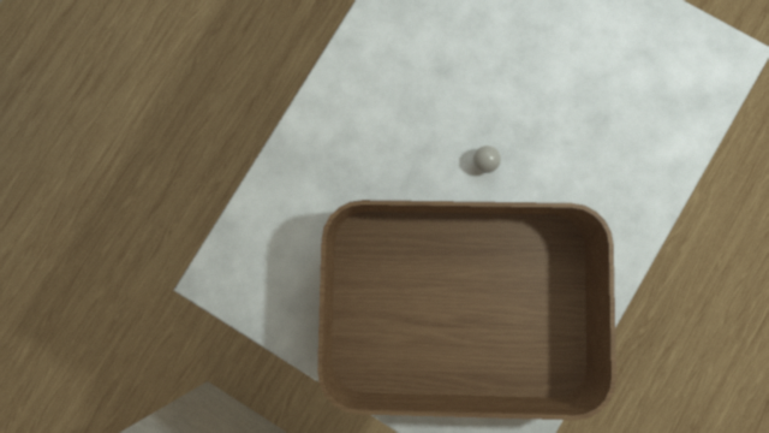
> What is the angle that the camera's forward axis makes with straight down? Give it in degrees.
6
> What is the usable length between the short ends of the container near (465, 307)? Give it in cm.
36
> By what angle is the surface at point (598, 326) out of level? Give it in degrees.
90
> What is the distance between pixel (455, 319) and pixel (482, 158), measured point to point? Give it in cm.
23
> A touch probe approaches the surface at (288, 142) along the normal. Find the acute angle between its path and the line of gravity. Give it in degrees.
0
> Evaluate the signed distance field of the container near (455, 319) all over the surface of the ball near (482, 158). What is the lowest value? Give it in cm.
5
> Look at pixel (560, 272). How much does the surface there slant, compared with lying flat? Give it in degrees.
0
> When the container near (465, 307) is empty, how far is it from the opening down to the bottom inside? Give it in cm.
9
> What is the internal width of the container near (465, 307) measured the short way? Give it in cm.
26
